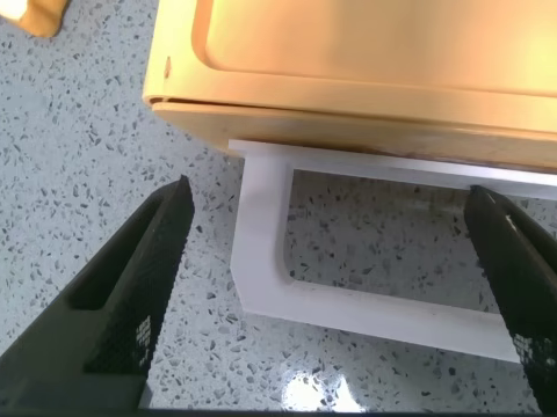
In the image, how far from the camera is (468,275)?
0.496 ft

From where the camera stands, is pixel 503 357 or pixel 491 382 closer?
pixel 503 357

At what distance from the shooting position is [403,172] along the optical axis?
11.5 centimetres

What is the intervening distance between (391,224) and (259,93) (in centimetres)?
9.2

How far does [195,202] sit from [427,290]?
0.111 metres

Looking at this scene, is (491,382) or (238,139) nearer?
(238,139)

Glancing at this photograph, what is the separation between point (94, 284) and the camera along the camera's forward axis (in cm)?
8.9

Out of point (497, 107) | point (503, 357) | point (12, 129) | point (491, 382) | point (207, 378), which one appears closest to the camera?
point (497, 107)

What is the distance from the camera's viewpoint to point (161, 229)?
0.347ft

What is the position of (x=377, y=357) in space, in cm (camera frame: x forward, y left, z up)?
(15.7, -4.2, -6.3)

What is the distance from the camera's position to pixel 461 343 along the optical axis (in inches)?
4.40

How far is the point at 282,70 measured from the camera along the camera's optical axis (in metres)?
0.096

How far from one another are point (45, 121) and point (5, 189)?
1.65 inches

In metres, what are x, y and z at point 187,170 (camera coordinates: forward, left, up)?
(0.182, 0.043, 0.018)

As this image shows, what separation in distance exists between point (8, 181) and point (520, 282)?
233 mm

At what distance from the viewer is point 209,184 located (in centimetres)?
17.9

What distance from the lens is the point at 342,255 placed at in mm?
163

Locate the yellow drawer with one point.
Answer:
[419, 70]
